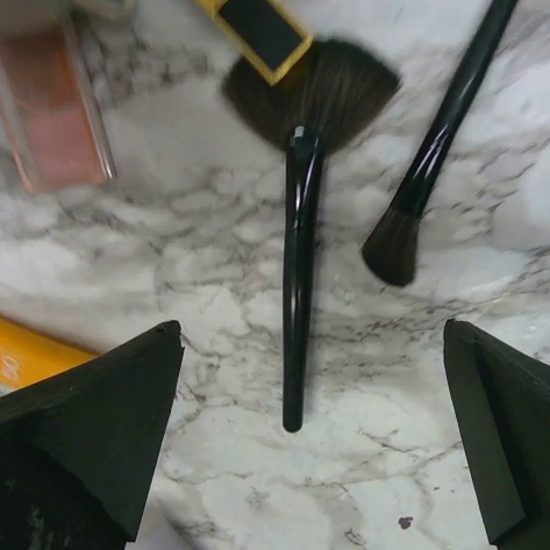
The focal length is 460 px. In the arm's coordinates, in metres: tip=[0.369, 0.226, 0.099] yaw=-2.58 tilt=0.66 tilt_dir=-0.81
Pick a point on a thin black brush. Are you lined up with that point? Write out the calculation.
Thin black brush: at (390, 248)
Spot straight below the gripper: (344, 278)
Gap right in the image ≈ 0.022 m
Gap up in the image ≈ 0.017 m
Image right, in the arm's axes = (cos(yaw), sin(yaw)) = (cos(-2.58), sin(-2.58)) = (-0.846, -0.533)
Image up, in the arm's axes = (-sin(yaw), cos(yaw)) = (0.533, -0.846)
Move = gap right · image right + gap up · image up = 0.022 · (-0.846, -0.533) + 0.017 · (0.533, -0.846) = (-0.010, -0.026) m
New position = tip + move = (0.369, 0.226) + (-0.010, -0.026) = (0.359, 0.200) m
Distance to move = √((-0.010)² + (-0.026)²) = 0.028 m
Lined up (within 0.02 m)? 0.028 ≥ 0.02, so no
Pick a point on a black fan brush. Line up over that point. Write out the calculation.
Black fan brush: at (309, 116)
Spot straight below the gripper: (344, 278)
Gap right in the image ≈ -0.012 m
Gap up in the image ≈ 0.074 m
Image right, in the arm's axes = (cos(yaw), sin(yaw)) = (cos(-2.58), sin(-2.58)) = (-0.846, -0.533)
Image up, in the arm's axes = (-sin(yaw), cos(yaw)) = (0.533, -0.846)
Move = gap right · image right + gap up · image up = -0.012 · (-0.846, -0.533) + 0.074 · (0.533, -0.846) = (0.050, -0.056) m
New position = tip + move = (0.369, 0.226) + (0.050, -0.056) = (0.419, 0.170) m
Distance to move = √(0.050² + (-0.056)²) = 0.075 m
Lined up before the move (within 0.02 m)? 0.075 ≥ 0.02, so no
